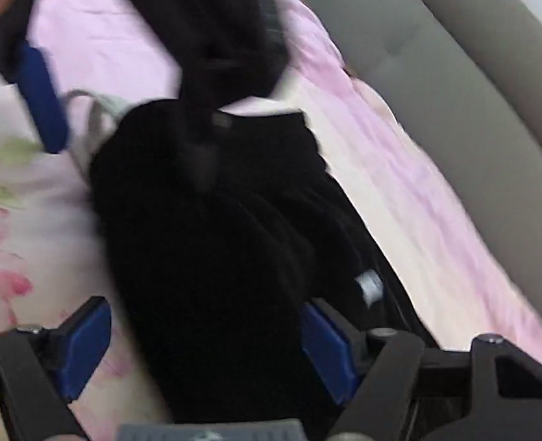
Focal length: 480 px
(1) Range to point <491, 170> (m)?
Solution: Roughly 1.079 m from the viewpoint.
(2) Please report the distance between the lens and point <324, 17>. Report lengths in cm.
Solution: Close to 121.0 cm.
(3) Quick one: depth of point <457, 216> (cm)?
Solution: That's 71.8 cm.
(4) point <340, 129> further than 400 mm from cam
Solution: yes
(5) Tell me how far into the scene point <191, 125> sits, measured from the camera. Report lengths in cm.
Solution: About 17.5 cm from the camera.
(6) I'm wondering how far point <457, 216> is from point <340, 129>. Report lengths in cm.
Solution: Somewhere around 25.1 cm.
